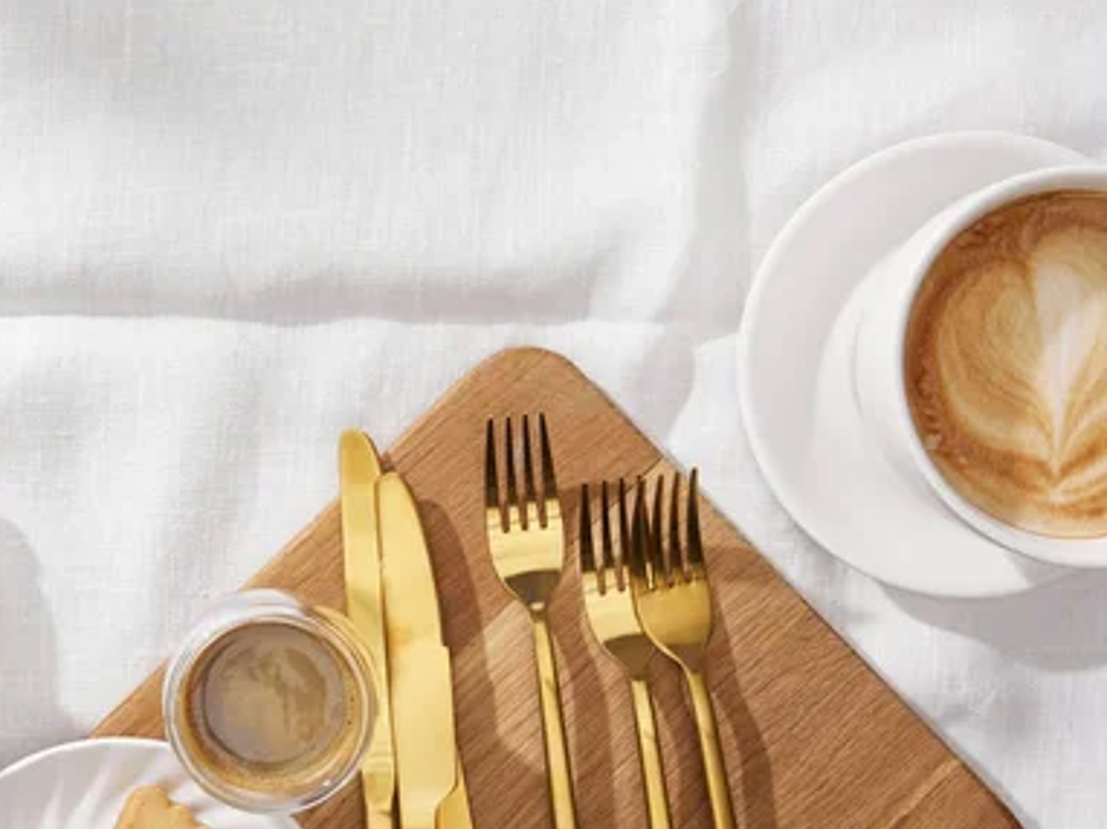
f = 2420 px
Measure the width of the white saucer at (821, 366) from the image. Reply in plain English. Answer: My estimate is 135 mm.
Estimate how far from the lens the white saucer at (821, 366) is. Reply in plain English. Answer: Close to 796 mm.
